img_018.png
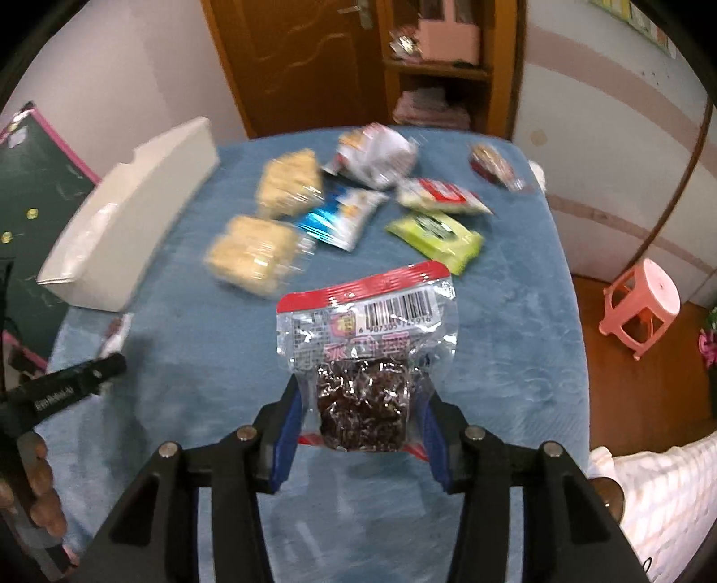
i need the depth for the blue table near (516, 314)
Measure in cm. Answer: 17.3
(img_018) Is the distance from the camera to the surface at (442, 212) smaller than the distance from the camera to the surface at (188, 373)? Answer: no
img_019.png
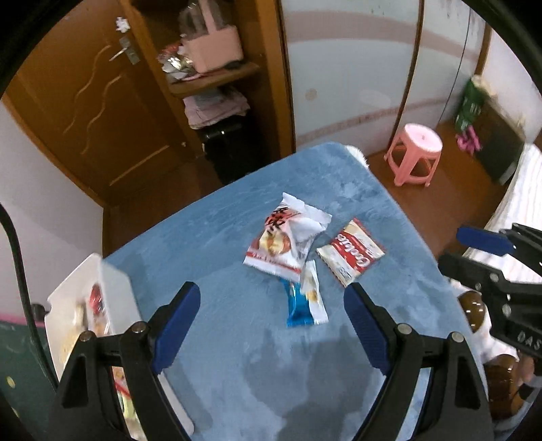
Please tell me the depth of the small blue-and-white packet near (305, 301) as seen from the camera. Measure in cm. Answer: 24.0
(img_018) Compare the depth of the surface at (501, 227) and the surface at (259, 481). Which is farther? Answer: surface at (501, 227)
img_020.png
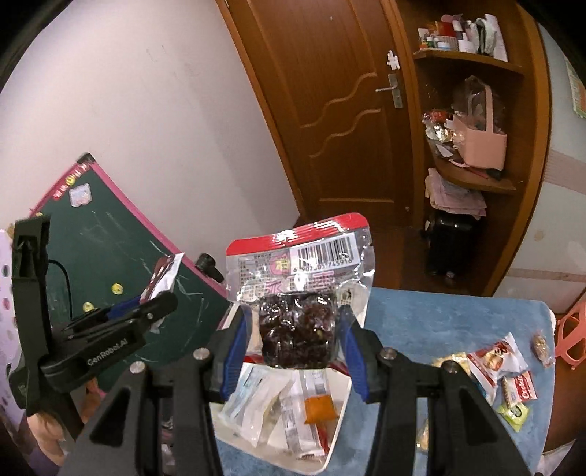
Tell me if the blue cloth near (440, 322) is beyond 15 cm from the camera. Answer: yes
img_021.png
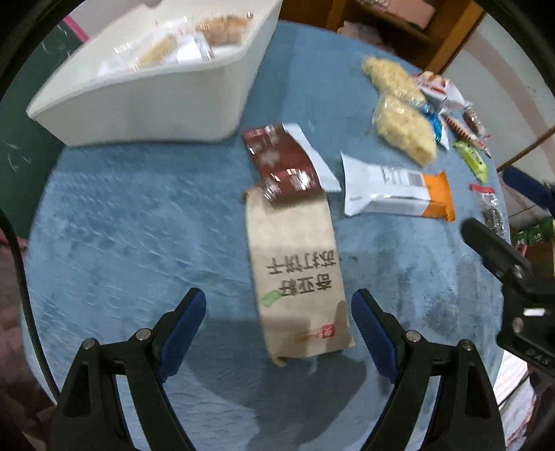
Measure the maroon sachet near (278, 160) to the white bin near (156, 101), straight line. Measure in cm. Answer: 9.8
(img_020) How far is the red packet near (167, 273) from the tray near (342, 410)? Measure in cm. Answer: 26.8
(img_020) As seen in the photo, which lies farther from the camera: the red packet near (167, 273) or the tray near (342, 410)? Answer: tray
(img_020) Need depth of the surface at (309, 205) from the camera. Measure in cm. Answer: 165.1
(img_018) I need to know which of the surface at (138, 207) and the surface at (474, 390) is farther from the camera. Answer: surface at (138, 207)
